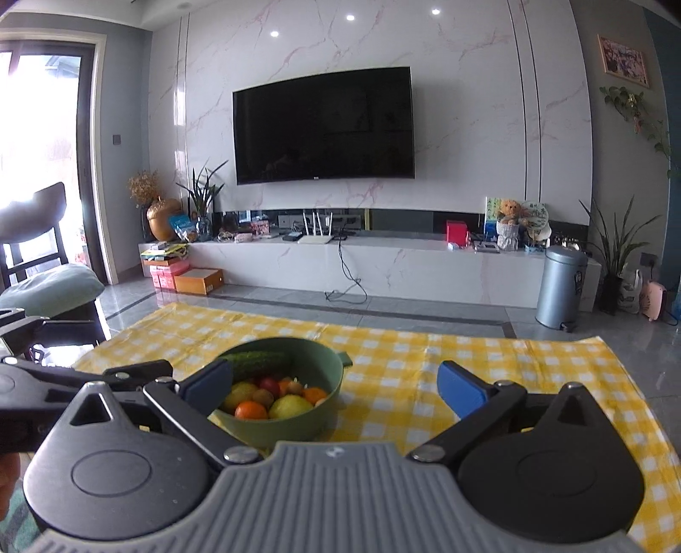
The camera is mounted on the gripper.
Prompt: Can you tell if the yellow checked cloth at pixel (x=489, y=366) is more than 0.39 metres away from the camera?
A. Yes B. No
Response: A

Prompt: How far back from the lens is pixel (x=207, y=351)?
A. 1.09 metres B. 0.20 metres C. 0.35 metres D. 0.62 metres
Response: D

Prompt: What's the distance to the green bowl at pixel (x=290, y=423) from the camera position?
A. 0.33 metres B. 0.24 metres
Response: A

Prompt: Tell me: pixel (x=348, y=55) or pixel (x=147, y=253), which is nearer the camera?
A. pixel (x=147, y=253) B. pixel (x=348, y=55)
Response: B

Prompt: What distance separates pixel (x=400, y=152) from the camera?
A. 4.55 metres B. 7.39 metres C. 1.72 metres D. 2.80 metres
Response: C

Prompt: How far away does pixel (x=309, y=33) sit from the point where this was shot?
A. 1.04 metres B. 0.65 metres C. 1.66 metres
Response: C

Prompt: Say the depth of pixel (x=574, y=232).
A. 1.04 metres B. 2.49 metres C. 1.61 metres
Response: C

